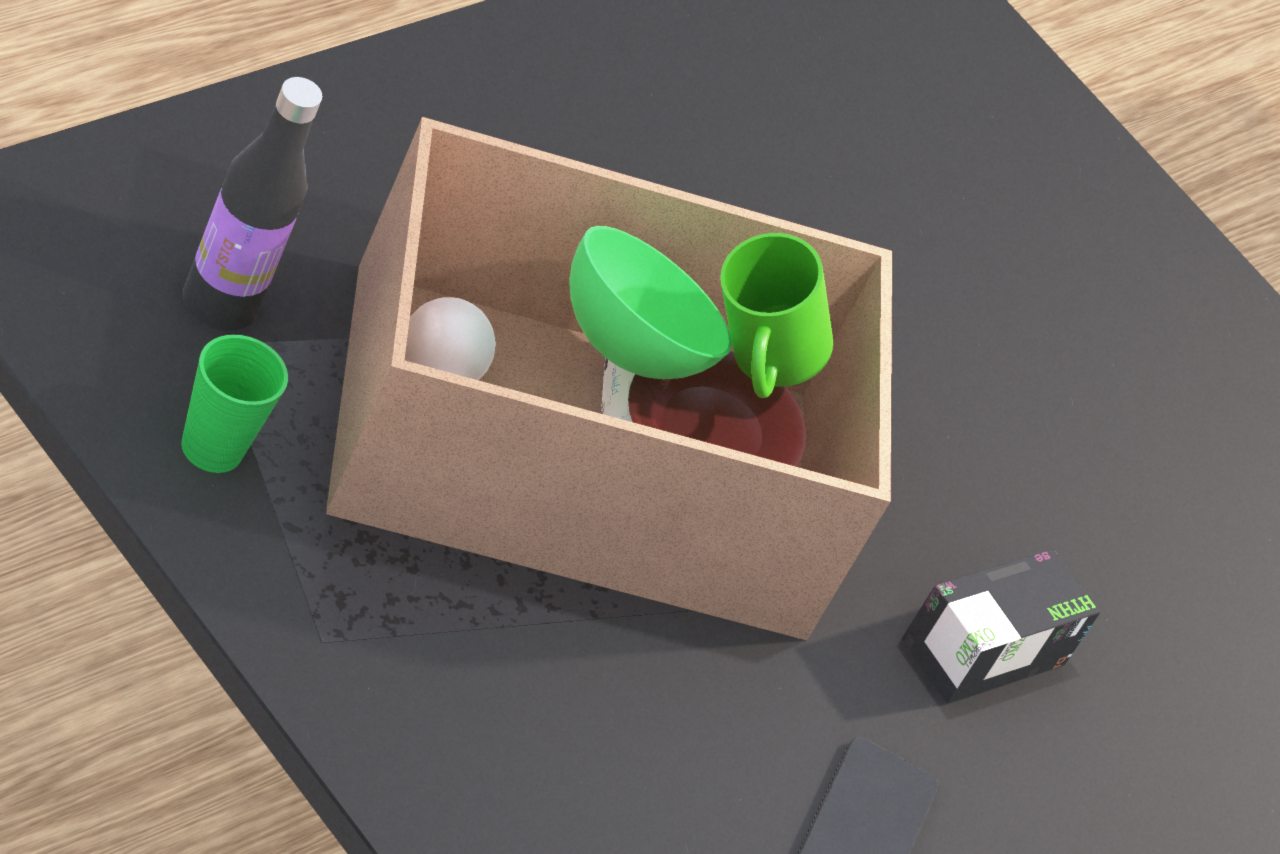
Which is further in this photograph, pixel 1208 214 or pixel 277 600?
pixel 1208 214

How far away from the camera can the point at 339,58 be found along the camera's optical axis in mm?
3298

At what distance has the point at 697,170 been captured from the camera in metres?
3.356

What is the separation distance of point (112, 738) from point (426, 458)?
110.5cm

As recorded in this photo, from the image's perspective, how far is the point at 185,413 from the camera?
2992 mm

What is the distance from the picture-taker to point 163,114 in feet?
10.457

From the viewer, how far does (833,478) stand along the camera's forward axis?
2.931 meters

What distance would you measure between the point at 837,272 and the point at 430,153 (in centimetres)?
33.1

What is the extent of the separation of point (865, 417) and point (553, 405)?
27.2 cm

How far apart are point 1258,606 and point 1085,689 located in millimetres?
206

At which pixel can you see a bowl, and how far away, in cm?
(643, 308), 308.5 cm

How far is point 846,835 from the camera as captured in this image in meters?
2.933

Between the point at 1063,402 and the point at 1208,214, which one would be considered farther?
the point at 1208,214

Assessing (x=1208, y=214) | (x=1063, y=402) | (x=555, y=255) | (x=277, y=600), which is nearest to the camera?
(x=277, y=600)

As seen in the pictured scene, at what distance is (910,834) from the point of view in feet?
9.691

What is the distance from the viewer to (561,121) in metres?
3.339

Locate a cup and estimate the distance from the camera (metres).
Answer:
(231, 400), 2.892 metres

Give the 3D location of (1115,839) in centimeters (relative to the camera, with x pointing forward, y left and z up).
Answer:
(303.0, -35.7, -31.0)

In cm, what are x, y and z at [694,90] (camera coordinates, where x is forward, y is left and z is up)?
(342.0, -4.6, 28.6)
